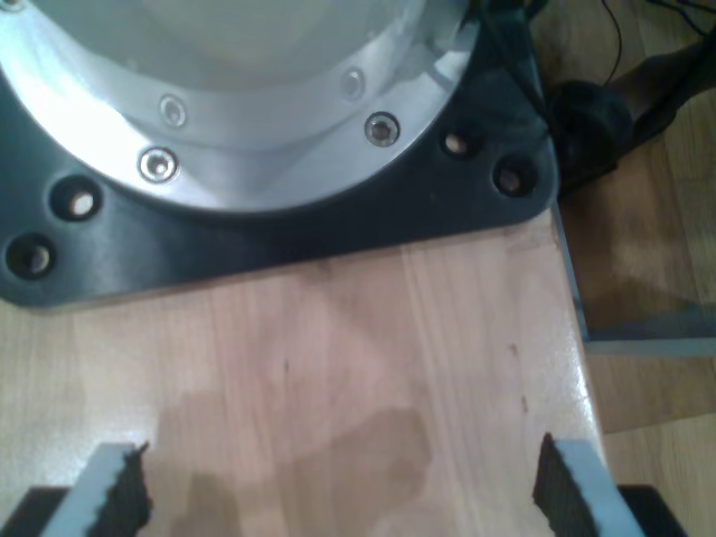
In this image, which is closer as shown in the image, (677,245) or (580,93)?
(580,93)

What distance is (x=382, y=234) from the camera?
0.584 feet

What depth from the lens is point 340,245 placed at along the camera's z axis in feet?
0.580

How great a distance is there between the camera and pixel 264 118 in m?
0.157

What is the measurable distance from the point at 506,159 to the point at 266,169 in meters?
0.065

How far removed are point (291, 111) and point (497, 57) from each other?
0.063 meters

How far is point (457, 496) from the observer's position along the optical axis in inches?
6.93

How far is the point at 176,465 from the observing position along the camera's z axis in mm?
171

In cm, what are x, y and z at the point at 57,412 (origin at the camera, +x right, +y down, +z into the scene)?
(-7.4, 3.4, 17.0)

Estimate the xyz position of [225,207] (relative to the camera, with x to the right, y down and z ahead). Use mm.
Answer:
(-32, -16, 164)

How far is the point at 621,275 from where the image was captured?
0.988 metres

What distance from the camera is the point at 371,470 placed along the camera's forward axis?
0.574ft

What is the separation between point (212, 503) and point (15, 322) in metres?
0.066

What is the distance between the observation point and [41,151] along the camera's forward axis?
171 mm

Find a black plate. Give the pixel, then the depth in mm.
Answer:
(335, 223), 177 mm

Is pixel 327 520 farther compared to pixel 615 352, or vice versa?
pixel 615 352

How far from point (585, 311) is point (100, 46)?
3.031 ft

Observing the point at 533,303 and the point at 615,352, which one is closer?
the point at 533,303
